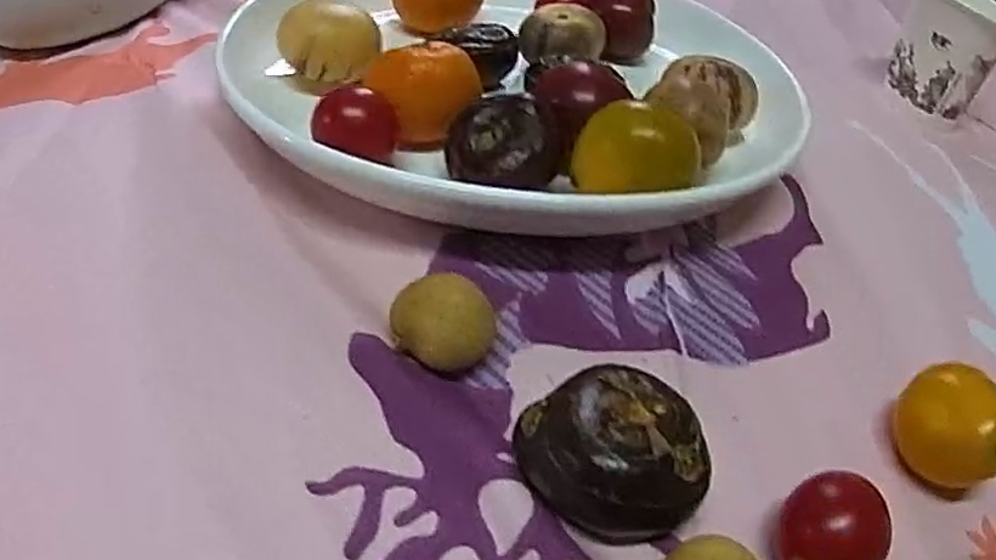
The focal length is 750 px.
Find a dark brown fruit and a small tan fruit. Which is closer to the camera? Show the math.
Dark brown fruit: at (615, 452), depth ≈ 16.9 cm
Small tan fruit: at (442, 321), depth ≈ 19.8 cm
Comparison: 16.9 < 19.8
Closer to the camera: dark brown fruit
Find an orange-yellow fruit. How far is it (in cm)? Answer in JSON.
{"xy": [955, 424], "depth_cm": 18.8}
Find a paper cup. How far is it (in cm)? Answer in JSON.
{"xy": [951, 51], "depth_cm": 33.6}
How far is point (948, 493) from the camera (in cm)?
20.3
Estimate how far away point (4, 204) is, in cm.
23.4
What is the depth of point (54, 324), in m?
0.201
